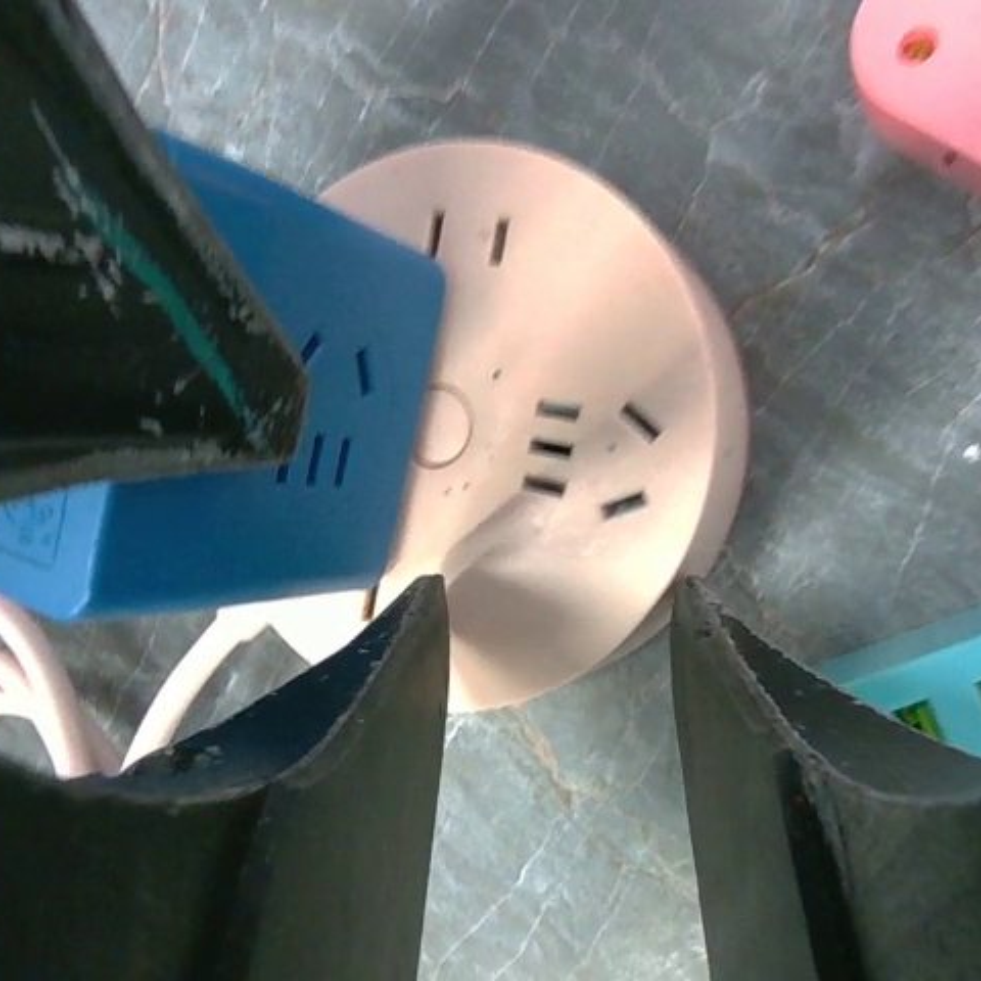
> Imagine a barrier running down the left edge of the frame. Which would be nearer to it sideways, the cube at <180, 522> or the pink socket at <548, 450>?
the cube
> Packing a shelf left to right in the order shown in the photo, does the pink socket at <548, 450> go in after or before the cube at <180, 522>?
after
